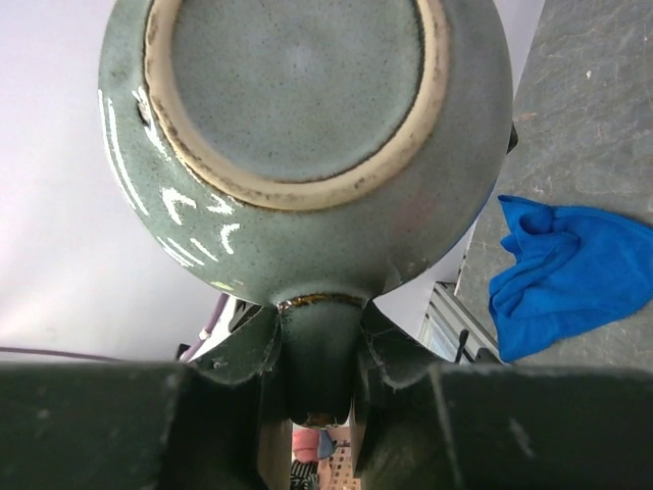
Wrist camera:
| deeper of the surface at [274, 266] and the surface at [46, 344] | The surface at [46, 344] |
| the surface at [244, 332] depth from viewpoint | 9.5 cm |
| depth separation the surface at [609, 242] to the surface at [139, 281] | 32.5 cm |
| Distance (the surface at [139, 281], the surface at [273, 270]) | 73.3 cm |
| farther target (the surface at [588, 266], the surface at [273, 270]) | The surface at [588, 266] |
